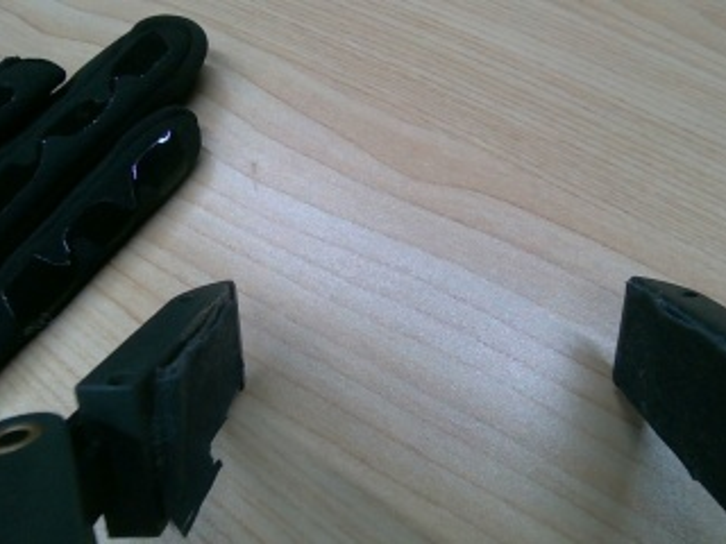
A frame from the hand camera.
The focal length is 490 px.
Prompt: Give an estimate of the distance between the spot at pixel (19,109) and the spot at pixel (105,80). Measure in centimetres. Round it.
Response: Approx. 2 centimetres.

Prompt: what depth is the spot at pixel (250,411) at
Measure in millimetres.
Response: Approx. 101 millimetres.

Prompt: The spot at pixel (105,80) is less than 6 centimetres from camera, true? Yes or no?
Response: No.

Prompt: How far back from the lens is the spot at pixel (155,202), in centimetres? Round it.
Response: Approx. 12 centimetres.

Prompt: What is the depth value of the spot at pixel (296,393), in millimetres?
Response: Approx. 103 millimetres.

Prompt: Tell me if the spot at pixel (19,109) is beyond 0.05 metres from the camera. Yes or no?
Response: Yes.

